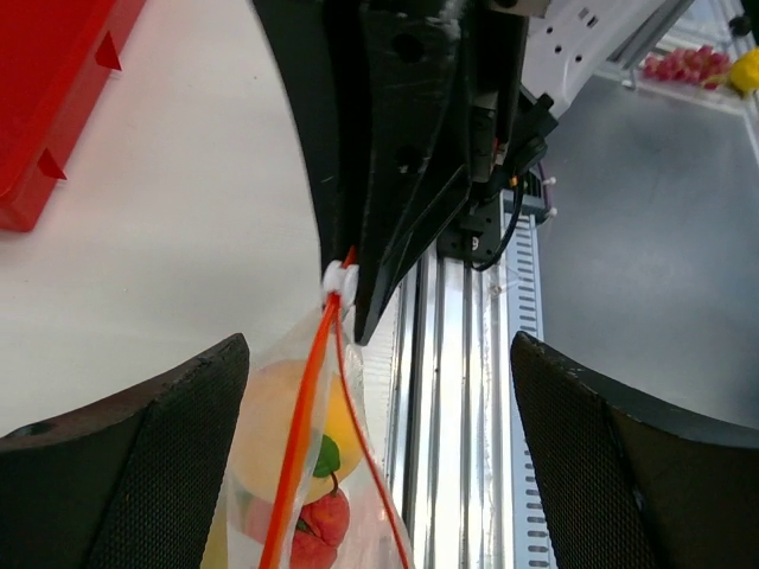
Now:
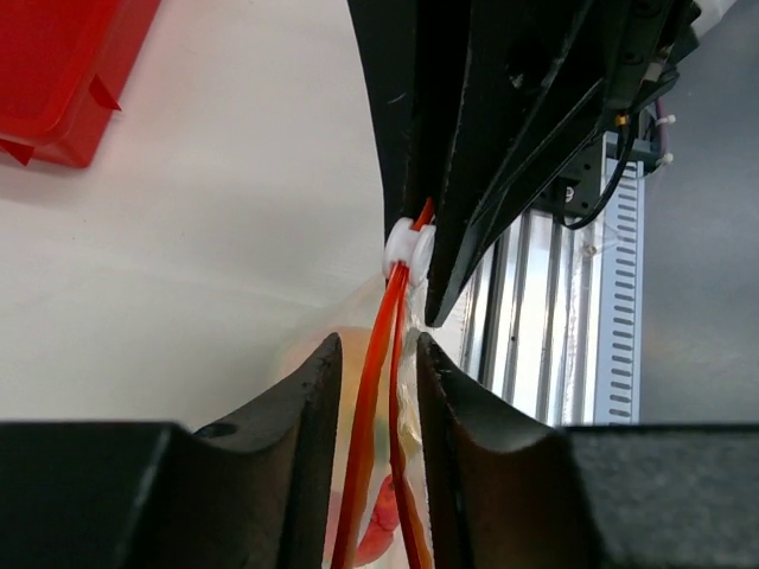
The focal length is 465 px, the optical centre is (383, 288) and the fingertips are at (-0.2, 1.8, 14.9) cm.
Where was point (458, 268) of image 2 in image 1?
[376, 297]
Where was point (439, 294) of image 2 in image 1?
[363, 317]
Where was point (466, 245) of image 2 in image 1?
[381, 279]
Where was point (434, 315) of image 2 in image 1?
[361, 335]
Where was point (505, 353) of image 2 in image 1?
[430, 384]
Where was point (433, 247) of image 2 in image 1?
[357, 280]
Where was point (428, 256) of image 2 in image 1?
[354, 287]
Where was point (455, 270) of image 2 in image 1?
[374, 299]
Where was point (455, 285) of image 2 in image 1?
[375, 310]
